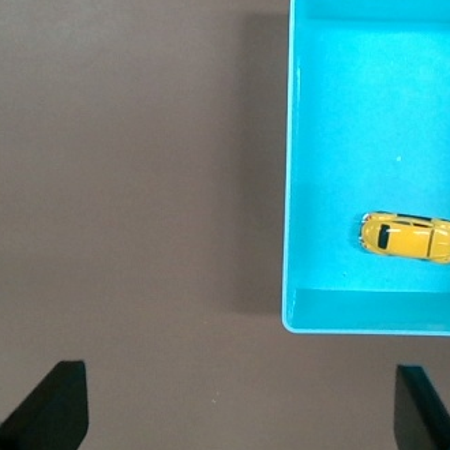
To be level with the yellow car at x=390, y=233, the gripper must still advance 38.7 centimetres.
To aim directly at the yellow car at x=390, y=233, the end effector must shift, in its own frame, down.
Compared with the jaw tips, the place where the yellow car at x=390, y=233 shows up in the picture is higher.
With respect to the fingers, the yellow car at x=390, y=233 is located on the right.
